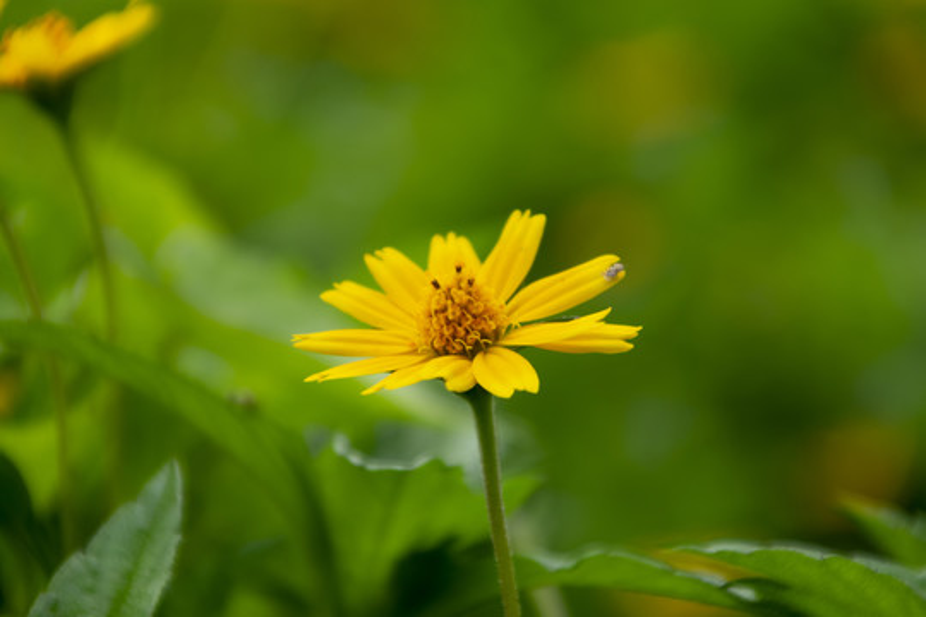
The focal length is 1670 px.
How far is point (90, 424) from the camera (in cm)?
16.2
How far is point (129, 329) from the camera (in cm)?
17.9
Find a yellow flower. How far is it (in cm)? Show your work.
Position in the image: (469, 314)
Edge pixels: (294, 338), (623, 276)
Size in the image = √((623 − 294)² + (338 − 276)²) = 335 px
Real size ≈ 2.6 cm
Depth = focal length × real size ÷ size in the image = 1670 × 2.6 ÷ 335 = 13.0 cm
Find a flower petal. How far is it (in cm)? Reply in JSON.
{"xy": [565, 288], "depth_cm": 12.8}
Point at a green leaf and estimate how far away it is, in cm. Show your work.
Position in the image: (623, 576)
Edge pixels: (518, 563), (745, 604)
Size in the image = √((745 − 518)² + (604 − 563)²) = 231 px
Real size ≈ 1.8 cm
Depth = focal length × real size ÷ size in the image = 1670 × 1.8 ÷ 231 = 13.0 cm
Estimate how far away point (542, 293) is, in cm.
13.0
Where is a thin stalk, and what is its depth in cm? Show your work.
Position in the image: (107, 293)
Edge pixels: (66, 112), (117, 499)
Size in the image = √((117 − 66)² + (499 − 112)²) = 390 px
Real size ≈ 3.5 cm
Depth = focal length × real size ÷ size in the image = 1670 × 3.5 ÷ 390 = 15.0 cm
